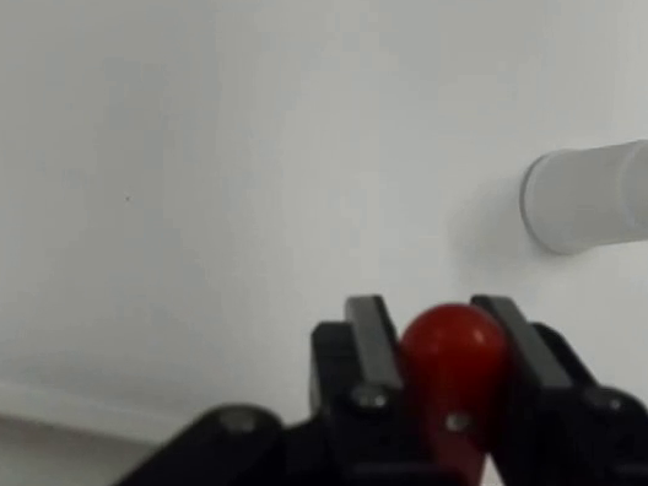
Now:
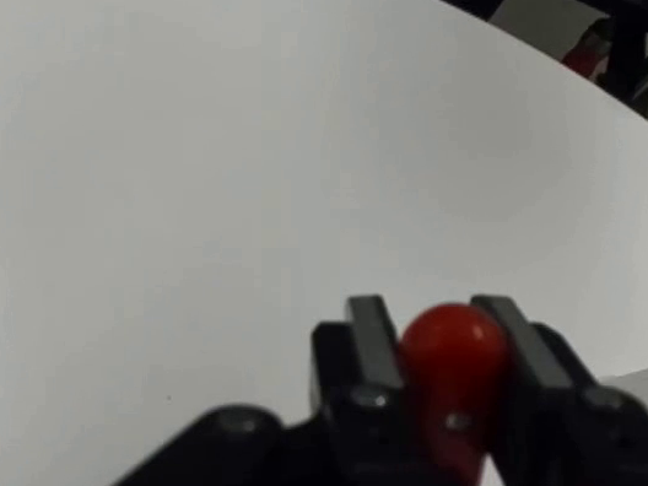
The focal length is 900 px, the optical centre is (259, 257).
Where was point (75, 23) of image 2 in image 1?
out of view
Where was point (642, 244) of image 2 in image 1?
[607, 7]
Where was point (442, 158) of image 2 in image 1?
out of view
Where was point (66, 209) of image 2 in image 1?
out of view
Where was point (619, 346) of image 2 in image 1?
[572, 119]
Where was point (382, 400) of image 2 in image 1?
on the gripper
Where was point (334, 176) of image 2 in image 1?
out of view
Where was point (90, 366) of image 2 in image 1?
[42, 172]
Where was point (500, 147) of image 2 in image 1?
out of view
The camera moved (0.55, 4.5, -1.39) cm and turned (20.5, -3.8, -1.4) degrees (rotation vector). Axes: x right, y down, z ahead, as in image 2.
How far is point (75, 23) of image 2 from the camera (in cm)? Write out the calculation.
Same point in image 1: out of view, so can't triangulate
Depth by eye ≈ 40.0 cm
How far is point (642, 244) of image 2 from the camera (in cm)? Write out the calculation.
Same point in image 1: (607, 7)
Lens distortion: small
With the camera's turn undone = (607, 7) rotated by (-20.5, 3.8, 1.4) degrees = (668, 342)
Disparity in y = 342 - 244 = 98 px
Pixels from centre = 342 - 257 = 85 px
Depth = (focal length · move down - pixels from centre · move ahead) / disparity = (900 · 4.5 - 85 · (-1.39)) / 98 = (4050 - (-118.15)) / 98 = 4168.15 / 98 = 42.5 cm
